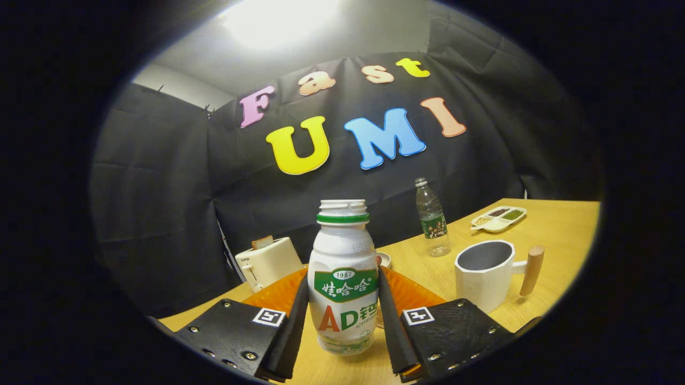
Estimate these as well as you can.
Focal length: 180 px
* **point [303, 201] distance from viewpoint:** 80.6 cm
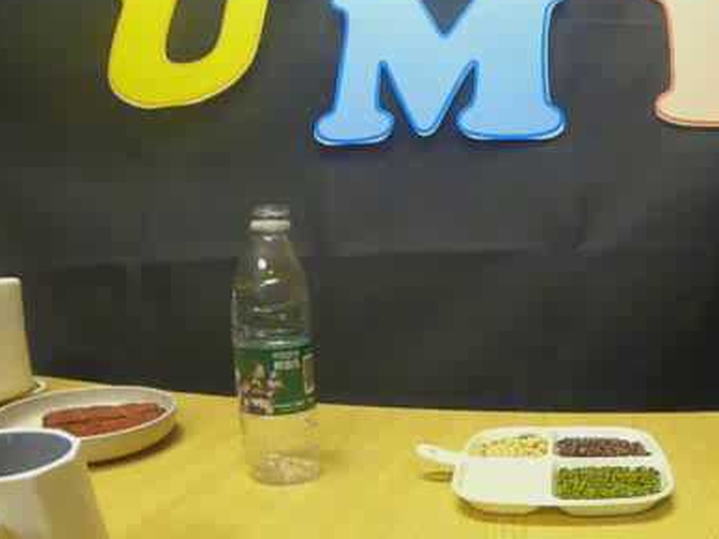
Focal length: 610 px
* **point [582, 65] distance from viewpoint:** 75.0 cm
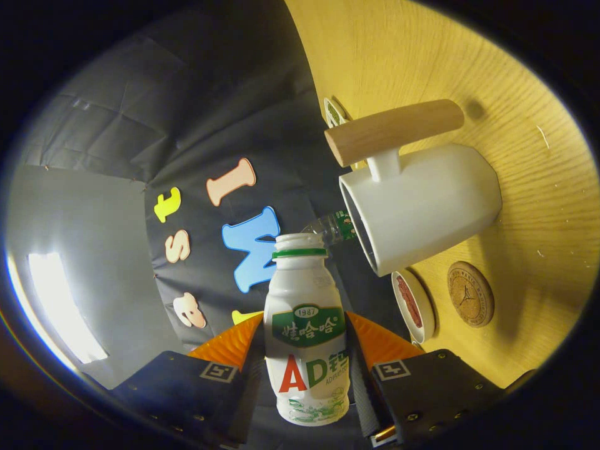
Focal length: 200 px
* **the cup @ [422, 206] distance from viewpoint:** 11.8 cm
